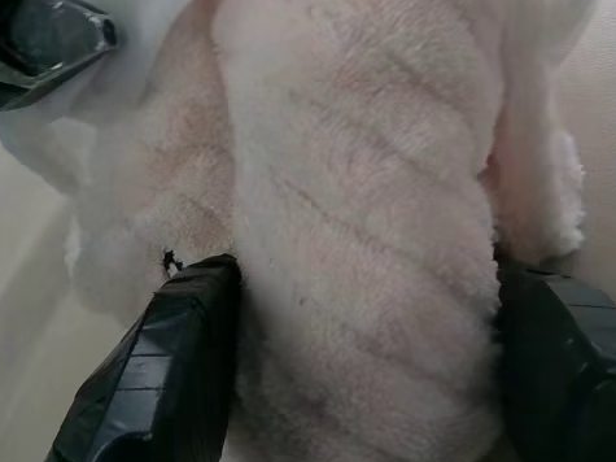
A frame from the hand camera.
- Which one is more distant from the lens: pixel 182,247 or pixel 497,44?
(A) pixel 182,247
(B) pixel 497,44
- (A)
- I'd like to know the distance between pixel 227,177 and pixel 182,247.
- 20 millimetres
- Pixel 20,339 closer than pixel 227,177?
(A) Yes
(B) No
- (B)
